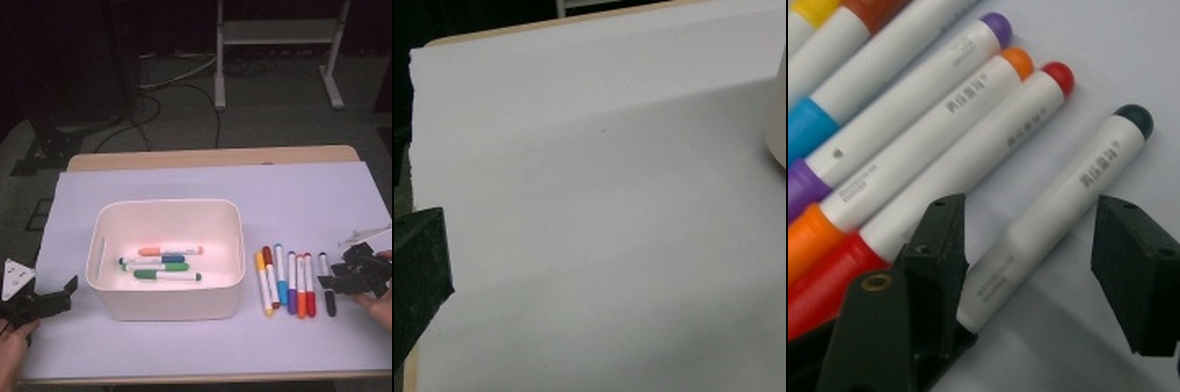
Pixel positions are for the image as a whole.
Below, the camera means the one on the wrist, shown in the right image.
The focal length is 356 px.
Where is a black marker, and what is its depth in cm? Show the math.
Pixel: (1056, 203)
Opposite edges: (1036, 201), (1068, 230)
Apparent size = √((1068 - 1036)² + (230 - 201)²) = 43 px
Actual size ≈ 1.4 cm
Distance from the camera = focal length · actual size / apparent size = 356 · 1.4 / 43 = 11.6 cm
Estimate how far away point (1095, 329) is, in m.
0.112
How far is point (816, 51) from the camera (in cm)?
13.6
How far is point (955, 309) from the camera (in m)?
0.080
